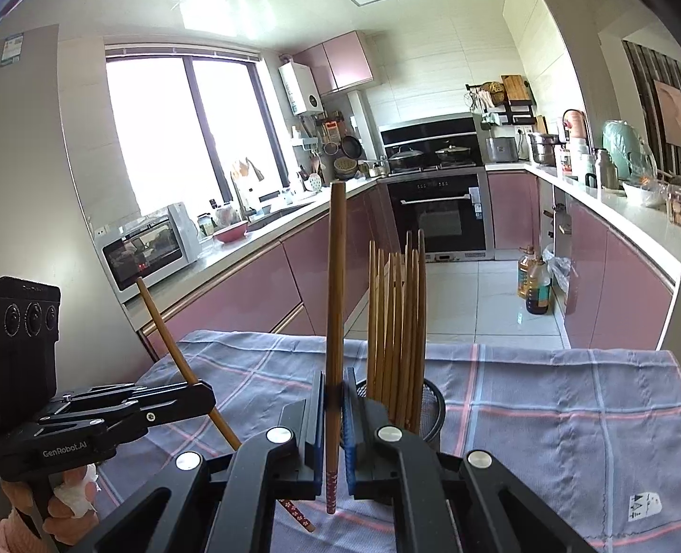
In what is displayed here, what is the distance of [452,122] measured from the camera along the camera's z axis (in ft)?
7.312

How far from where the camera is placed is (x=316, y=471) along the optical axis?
0.064m

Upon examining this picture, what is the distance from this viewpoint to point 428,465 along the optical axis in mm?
61

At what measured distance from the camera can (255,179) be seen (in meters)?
1.555

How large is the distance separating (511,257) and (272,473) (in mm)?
2525

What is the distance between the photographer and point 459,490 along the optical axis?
0.056 metres

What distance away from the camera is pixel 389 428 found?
0.256 feet

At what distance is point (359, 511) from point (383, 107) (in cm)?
303.7

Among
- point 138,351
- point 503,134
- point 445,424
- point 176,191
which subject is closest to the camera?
point 445,424

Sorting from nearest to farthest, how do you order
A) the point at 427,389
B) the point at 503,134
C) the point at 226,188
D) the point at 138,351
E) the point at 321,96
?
the point at 427,389
the point at 138,351
the point at 226,188
the point at 503,134
the point at 321,96

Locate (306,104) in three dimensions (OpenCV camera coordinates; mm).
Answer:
(-286, -1547, 2268)

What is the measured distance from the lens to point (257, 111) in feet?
7.108

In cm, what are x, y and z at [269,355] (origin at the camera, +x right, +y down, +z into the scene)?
(-12.3, 13.6, 47.8)

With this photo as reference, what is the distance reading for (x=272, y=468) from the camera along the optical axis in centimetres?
6.3

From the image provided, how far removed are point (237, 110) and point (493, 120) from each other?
2176 millimetres

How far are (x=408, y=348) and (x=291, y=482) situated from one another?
17.9 cm

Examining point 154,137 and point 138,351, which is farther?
point 154,137

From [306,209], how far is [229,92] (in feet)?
4.539

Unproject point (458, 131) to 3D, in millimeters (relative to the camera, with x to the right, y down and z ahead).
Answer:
(1053, -1320, 2231)

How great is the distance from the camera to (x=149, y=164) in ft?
4.282

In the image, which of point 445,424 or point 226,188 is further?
point 226,188

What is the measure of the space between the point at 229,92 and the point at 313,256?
162.3 cm

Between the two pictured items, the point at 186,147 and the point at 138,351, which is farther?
the point at 186,147
